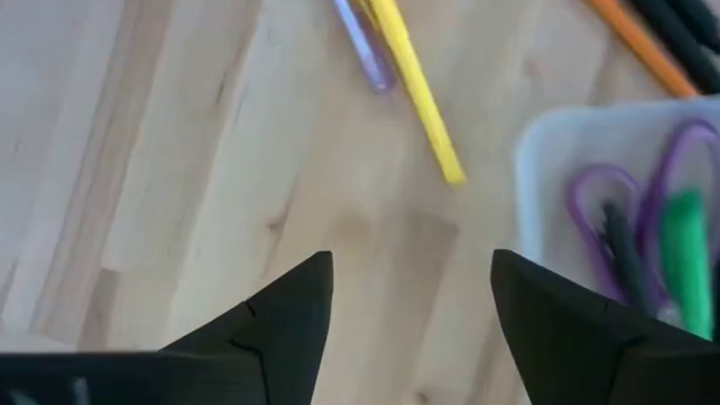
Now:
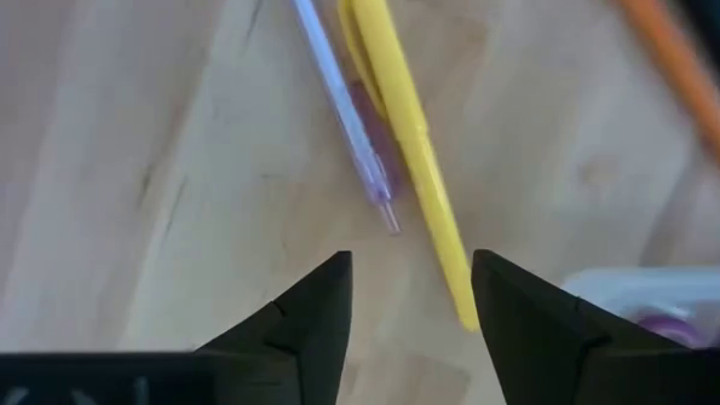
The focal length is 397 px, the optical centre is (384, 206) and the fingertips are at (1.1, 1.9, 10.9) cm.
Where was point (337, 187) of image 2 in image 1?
[349, 85]
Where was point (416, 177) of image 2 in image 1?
[403, 67]
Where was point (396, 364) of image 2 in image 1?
[399, 221]
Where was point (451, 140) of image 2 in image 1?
[428, 46]
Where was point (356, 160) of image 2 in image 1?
[362, 59]
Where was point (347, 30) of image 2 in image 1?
out of view
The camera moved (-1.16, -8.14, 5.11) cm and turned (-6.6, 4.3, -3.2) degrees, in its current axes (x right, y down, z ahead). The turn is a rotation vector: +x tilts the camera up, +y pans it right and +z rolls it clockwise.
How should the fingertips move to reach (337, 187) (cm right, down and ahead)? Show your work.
Same point in image 1: (349, 85)
Lens distortion: small
With the camera's turn undone = (349, 85) rotated by (6.6, -4.3, 3.2) degrees = (325, 29)
Shift in y = 29 - 187 = -158 px
Pixels from centre = 29 - 206 = -177 px
Depth = (focal length × move down - pixels from centre × move ahead) / shift = (397 × (-8.14) - (-177) × 5.11) / (-158) = (-3231.58 - (-904.47)) / (-158) = -2327.11 / (-158) = 14.7 cm
Right of the camera = (x - centre x) × depth / focal length = (337 - 384) × 14.7 / 397 = -1.7 cm
Down from the camera = (y - centre y) × depth / focal length = (187 - 206) × 14.7 / 397 = -0.7 cm
Offset = (right, down, depth) - fingertips = (-1.7, -0.7, 14.7) - (1.1, 1.9, 10.9) = (-2.8, -2.6, 3.8) cm
Between the fingers? no
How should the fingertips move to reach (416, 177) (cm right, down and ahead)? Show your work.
Same point in image 1: (403, 67)
Lens distortion: small
With the camera's turn undone = (403, 67) rotated by (6.6, -4.3, 3.2) degrees = (383, 14)
Shift in y = 14 - 177 = -163 px
Pixels from centre = 14 - 206 = -192 px
Depth = (focal length × move down - pixels from centre × move ahead) / shift = (397 × (-8.14) - (-192) × 5.11) / (-163) = (-3231.58 - (-981.12)) / (-163) = -2250.46 / (-163) = 13.8 cm
Right of the camera = (x - centre x) × depth / focal length = (416 - 384) × 13.8 / 397 = 1.1 cm
Down from the camera = (y - centre y) × depth / focal length = (177 - 206) × 13.8 / 397 = -1.0 cm
Offset = (right, down, depth) - fingertips = (1.1, -1.0, 13.8) - (1.1, 1.9, 10.9) = (0.0, -2.9, 2.9) cm
Between the fingers? no
